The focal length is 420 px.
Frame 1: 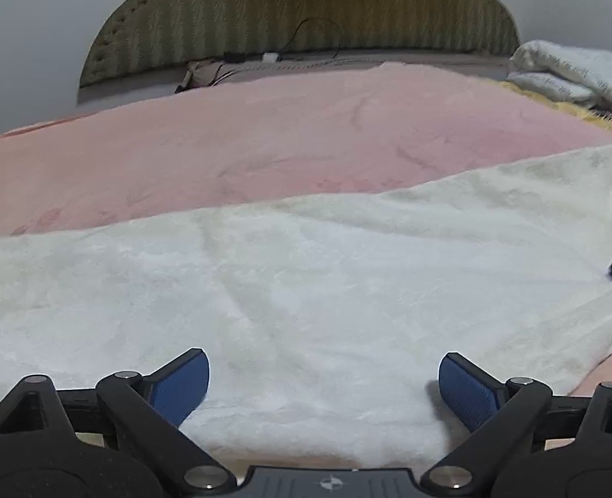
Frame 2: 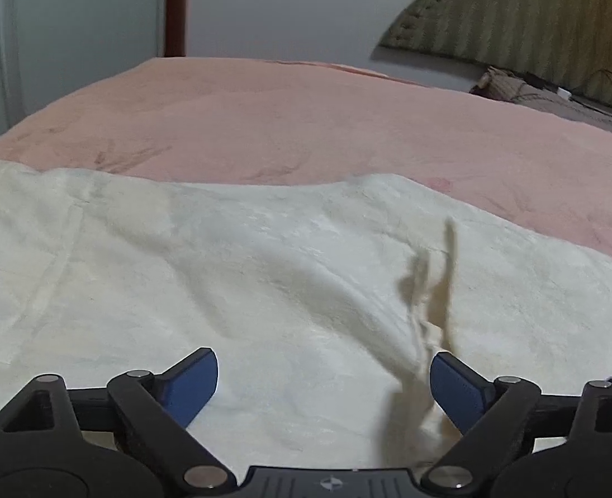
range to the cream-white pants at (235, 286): 197 millimeters
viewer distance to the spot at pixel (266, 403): 146 millimeters
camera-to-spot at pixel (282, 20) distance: 1317 millimeters
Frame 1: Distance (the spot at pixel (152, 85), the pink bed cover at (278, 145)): 1118 millimeters
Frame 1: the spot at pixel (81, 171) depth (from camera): 391 millimeters
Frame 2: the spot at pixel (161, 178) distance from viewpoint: 303 millimeters
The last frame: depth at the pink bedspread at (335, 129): 427 millimeters
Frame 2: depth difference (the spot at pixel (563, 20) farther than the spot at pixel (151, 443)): 1022 millimeters
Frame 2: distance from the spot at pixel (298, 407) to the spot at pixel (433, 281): 108 millimeters
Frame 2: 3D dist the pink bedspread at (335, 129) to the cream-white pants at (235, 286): 279 millimeters
